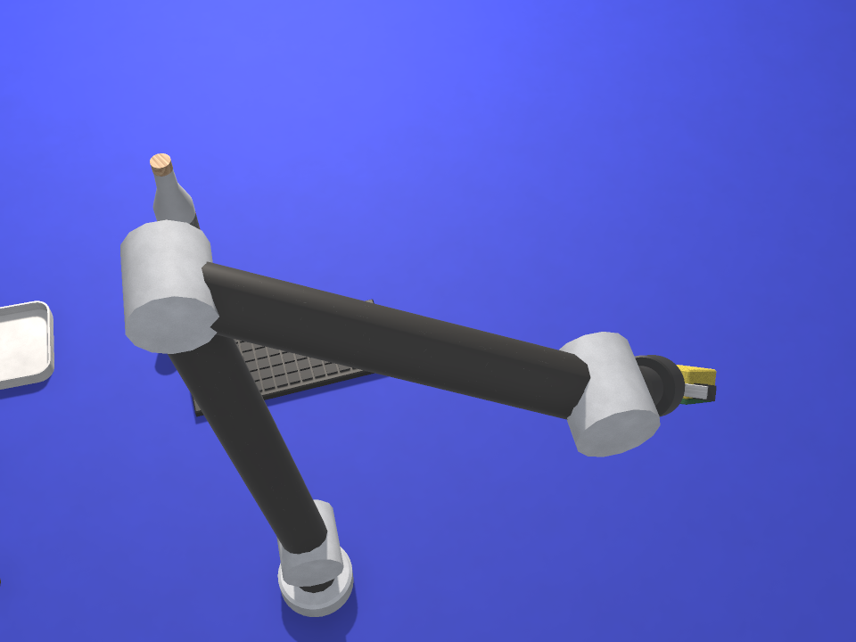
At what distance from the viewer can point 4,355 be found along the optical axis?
61.56 inches

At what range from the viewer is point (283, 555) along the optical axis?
4.014 feet

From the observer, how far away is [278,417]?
150.2 centimetres

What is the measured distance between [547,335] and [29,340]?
0.798 metres

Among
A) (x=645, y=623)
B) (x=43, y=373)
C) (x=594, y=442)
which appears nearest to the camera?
(x=594, y=442)

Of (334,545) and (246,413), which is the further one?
(334,545)

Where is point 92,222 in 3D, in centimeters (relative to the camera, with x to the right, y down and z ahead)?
(-56.5, -16.6, 172.9)

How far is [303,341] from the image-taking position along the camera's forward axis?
2.685 ft

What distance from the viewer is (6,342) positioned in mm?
1577

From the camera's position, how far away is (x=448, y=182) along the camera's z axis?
178.5 centimetres

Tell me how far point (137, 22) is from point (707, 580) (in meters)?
1.500

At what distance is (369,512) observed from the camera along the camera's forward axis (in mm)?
1413

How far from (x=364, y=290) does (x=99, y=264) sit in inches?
17.20

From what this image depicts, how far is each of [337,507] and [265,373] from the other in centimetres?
24.2

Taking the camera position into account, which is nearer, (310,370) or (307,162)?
(310,370)

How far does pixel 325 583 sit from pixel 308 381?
335 millimetres

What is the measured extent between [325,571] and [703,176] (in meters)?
0.992

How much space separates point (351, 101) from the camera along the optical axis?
1.909 m

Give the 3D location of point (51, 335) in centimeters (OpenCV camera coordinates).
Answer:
(-57.7, 2.3, 157.3)

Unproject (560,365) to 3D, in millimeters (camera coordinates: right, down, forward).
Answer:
(109, 36, 846)

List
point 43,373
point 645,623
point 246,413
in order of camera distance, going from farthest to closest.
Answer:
point 43,373 → point 645,623 → point 246,413

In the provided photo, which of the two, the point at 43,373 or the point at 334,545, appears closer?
the point at 334,545

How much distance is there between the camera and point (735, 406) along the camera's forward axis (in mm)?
1515
